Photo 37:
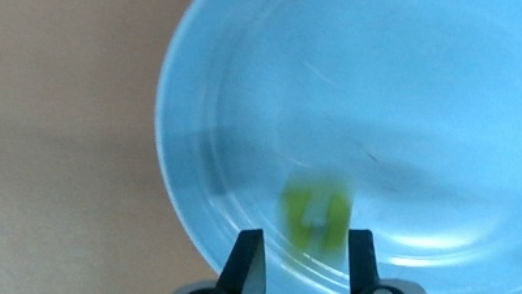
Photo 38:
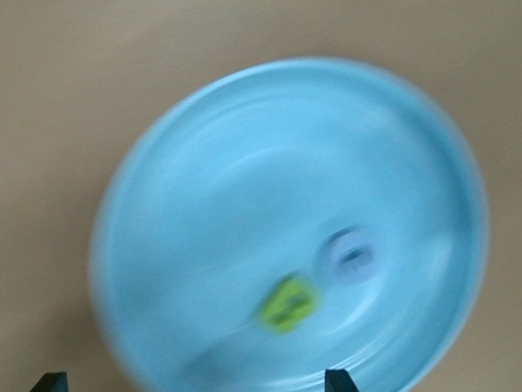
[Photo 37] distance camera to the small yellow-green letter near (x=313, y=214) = 0.219 m.
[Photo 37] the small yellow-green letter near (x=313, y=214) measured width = 0.029 m.
